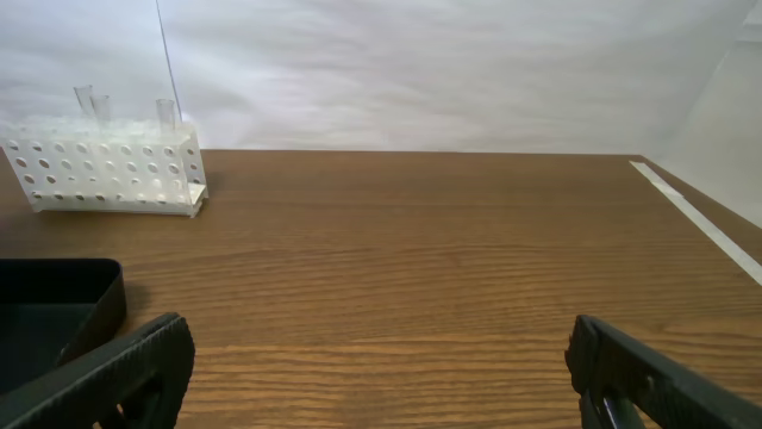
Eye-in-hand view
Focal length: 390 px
Q1. Horizontally speaking, would a leftward step take the gripper away from the white perforated plastic rack at pixel [123, 168]?
[a] Yes [b] No
A1. b

Q2. Without touching the camera, which way should the tray at pixel [62, 293] be moved sideways so that it's centred horizontally in the frame?
[a] left [b] right
A2. b

